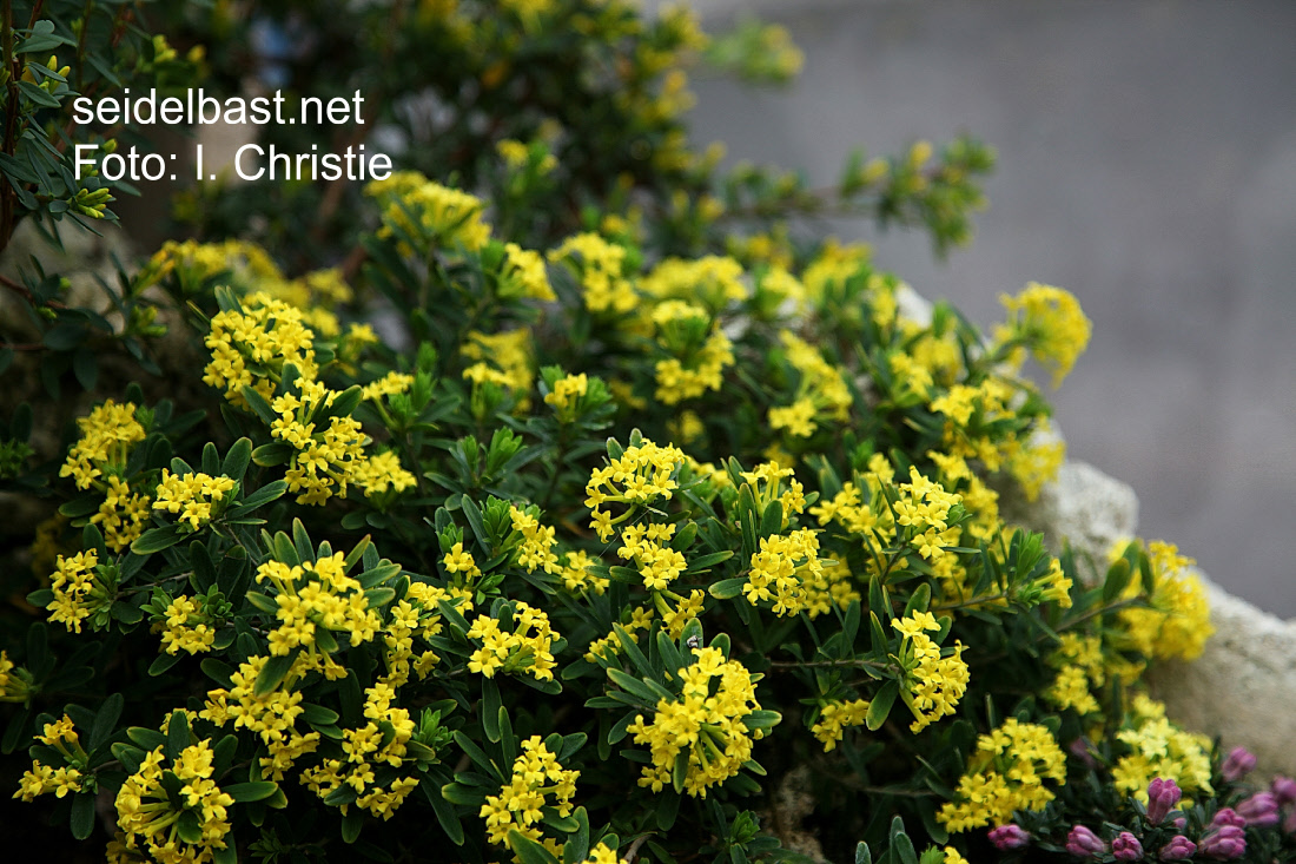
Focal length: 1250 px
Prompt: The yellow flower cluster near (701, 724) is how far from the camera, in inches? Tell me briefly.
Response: Somewhere near 13.0 inches.

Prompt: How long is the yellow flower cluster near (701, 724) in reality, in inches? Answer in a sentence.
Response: It's about 1.6 inches long.

